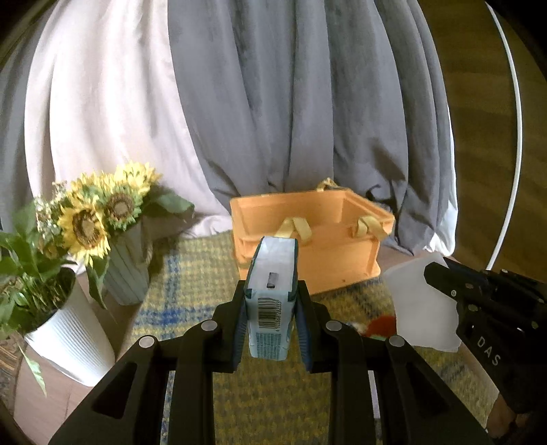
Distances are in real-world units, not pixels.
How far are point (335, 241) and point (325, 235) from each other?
0.025 m

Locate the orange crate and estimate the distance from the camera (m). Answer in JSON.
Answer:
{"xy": [307, 236], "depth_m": 0.302}

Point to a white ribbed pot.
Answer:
(72, 339)

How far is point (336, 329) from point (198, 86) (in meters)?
0.473

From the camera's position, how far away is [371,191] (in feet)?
1.835

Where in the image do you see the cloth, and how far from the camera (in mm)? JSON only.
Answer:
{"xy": [421, 302], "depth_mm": 133}

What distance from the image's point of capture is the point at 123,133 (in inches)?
13.54

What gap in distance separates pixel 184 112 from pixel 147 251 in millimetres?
329

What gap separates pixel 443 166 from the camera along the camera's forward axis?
0.377 metres

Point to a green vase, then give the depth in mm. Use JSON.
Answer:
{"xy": [127, 273], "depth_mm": 315}

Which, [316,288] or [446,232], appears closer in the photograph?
[316,288]

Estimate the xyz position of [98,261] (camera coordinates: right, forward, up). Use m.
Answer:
(-0.231, 0.211, -0.040)

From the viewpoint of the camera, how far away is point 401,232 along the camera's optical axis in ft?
1.684

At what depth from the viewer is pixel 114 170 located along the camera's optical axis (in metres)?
0.368

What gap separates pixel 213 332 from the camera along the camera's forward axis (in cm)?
7.1

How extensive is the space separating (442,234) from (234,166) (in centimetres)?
61.5

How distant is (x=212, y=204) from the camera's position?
0.539m

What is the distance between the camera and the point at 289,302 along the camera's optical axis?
0.099 m

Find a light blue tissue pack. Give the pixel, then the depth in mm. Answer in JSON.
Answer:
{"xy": [273, 287], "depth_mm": 101}

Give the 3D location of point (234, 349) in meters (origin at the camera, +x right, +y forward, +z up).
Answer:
(-0.013, 0.068, -0.043)

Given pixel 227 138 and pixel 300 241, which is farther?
pixel 227 138

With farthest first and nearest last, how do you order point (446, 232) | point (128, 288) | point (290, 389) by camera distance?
point (446, 232), point (128, 288), point (290, 389)
